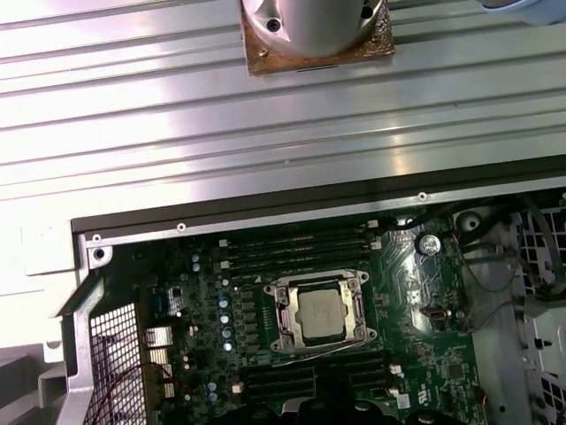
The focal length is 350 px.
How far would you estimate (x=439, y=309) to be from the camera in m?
0.337

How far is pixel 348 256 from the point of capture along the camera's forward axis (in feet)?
1.122

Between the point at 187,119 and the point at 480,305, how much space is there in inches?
14.20

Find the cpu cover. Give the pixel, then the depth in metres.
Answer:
[320,284], 0.339 metres

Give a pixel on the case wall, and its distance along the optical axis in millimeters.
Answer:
[271,220], 199 millimeters

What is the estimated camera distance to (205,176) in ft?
1.238

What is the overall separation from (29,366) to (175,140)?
0.278 meters

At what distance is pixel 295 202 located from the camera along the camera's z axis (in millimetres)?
199

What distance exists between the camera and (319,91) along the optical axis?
0.380m

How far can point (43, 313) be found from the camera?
202 millimetres

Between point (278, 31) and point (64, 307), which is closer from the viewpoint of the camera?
point (64, 307)

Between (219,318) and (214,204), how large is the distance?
0.180 m

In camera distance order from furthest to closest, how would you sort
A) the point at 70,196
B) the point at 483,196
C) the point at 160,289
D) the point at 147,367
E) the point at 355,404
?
1. the point at 70,196
2. the point at 160,289
3. the point at 147,367
4. the point at 483,196
5. the point at 355,404

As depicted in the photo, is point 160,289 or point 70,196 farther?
point 70,196

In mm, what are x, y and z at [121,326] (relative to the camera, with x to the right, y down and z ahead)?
(-132, 89, 282)

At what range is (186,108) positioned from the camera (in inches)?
15.02

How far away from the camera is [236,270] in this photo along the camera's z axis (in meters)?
0.344

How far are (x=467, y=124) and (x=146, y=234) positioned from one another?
0.343m

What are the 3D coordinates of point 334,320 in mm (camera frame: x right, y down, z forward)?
(49, 99, 333)
